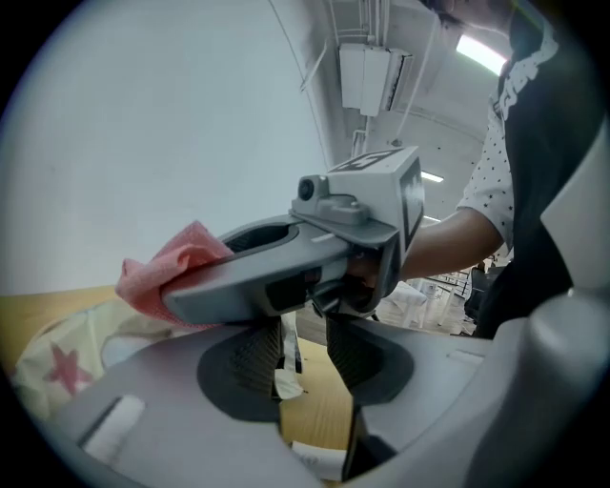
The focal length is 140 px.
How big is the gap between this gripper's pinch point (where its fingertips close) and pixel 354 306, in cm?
3.5

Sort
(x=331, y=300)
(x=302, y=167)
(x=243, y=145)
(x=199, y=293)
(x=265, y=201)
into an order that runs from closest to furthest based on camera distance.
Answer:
(x=199, y=293), (x=331, y=300), (x=243, y=145), (x=265, y=201), (x=302, y=167)

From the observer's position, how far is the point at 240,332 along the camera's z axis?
0.050 m

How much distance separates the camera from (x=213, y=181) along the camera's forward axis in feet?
1.504

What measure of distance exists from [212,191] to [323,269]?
55.3cm

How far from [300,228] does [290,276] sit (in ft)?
0.149

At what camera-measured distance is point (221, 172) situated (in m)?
0.476

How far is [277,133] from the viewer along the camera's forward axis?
2.398 feet

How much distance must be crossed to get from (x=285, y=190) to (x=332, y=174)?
0.977 meters

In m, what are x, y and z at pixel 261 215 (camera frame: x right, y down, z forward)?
(-0.253, -0.157, 0.812)

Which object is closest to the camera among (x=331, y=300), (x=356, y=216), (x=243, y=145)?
(x=356, y=216)

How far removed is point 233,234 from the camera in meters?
0.121

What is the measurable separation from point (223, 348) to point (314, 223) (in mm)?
100

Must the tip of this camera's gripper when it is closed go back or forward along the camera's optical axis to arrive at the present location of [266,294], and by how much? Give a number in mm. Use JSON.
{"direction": "back", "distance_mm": 30}

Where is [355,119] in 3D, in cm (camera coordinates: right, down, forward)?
(82.3, -202.2, 185.6)

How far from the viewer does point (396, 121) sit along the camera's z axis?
6.079 ft

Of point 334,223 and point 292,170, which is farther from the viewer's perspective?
point 292,170

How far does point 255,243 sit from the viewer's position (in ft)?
0.416

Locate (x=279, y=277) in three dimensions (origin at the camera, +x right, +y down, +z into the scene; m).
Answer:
(-0.014, 0.020, 0.080)

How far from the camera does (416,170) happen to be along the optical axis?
97 mm

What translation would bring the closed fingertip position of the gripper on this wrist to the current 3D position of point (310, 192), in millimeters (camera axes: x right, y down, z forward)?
(-3, -99, 15)

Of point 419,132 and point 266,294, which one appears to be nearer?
point 266,294

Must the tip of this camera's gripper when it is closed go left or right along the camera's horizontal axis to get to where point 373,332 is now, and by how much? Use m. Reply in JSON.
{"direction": "right", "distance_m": 0.019}

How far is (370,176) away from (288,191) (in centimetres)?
104.8

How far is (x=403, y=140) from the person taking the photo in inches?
79.26

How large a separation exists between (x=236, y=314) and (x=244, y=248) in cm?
6.0

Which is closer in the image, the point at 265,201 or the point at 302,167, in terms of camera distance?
the point at 265,201
